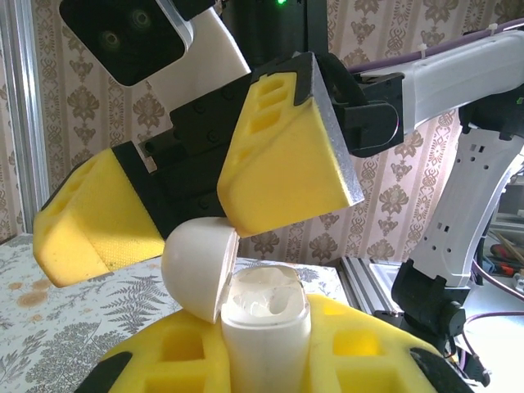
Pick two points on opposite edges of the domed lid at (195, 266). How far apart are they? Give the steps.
True span: about 2.3 cm
Edge pixels: (181, 306), (213, 217)
Span in the image = sqrt((213 - 181)^2 + (306 - 217)^2) = 95 px
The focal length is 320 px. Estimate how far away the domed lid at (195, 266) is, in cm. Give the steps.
Depth = focal length * true span / span in the image = 320 * 2.3 / 95 = 7.7 cm
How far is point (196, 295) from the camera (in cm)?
7.2
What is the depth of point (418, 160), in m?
0.705
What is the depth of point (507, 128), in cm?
35.3
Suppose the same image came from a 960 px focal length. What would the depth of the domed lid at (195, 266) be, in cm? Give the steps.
Depth = focal length * true span / span in the image = 960 * 2.3 / 95 = 23.2 cm
